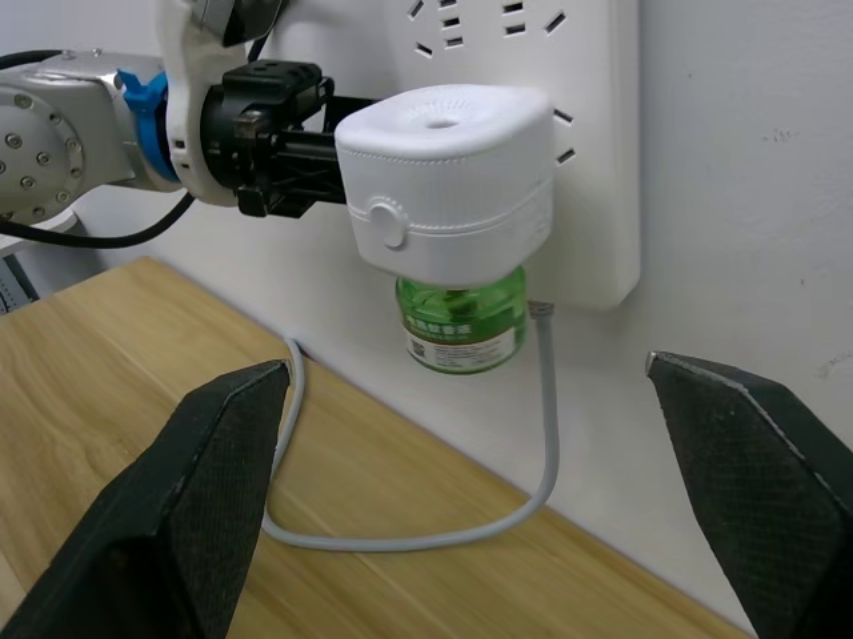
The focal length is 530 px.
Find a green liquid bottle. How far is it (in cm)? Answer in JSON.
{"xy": [460, 320], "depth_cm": 17.4}
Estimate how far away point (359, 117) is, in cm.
15.7
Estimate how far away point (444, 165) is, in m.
0.135
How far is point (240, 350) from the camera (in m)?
0.505
